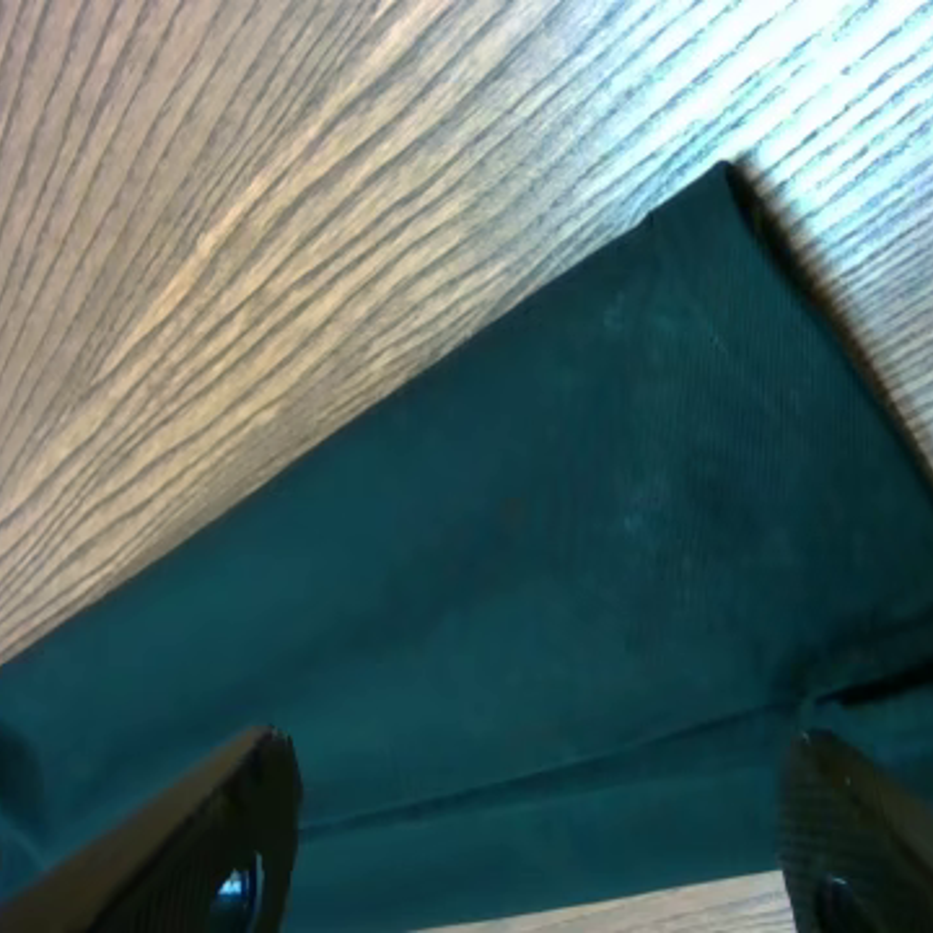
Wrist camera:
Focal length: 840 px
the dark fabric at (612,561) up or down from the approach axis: down
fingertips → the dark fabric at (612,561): 0.129 metres
